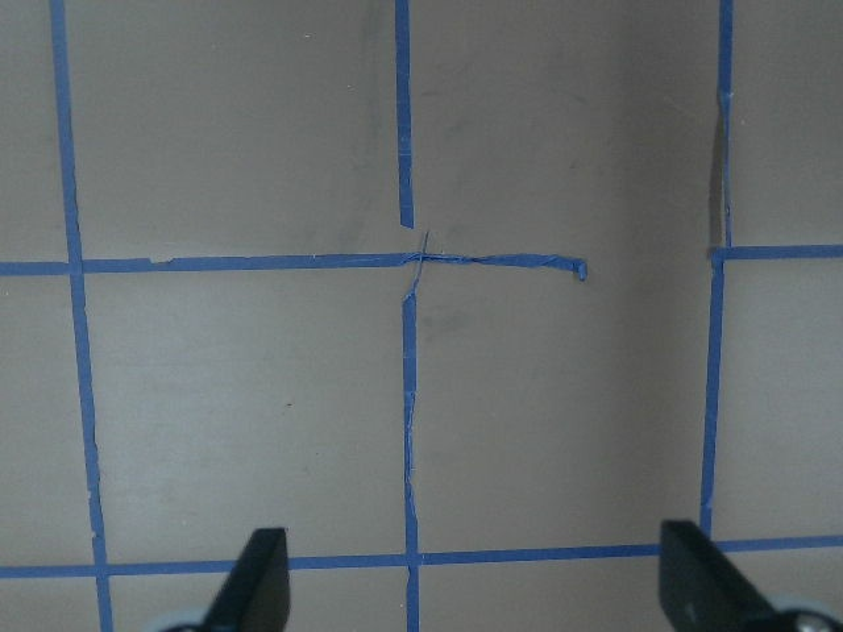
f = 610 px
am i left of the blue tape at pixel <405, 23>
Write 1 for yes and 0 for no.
0
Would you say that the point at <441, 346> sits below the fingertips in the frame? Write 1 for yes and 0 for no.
0.
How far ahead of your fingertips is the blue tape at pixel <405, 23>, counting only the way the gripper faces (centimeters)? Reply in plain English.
Around 30.0 cm to go.
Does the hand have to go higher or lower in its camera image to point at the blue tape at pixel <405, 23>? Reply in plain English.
Go up to aim at the blue tape at pixel <405, 23>.
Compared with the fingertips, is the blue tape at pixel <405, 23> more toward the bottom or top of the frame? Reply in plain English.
The blue tape at pixel <405, 23> is closer to the top edge than the fingertips.
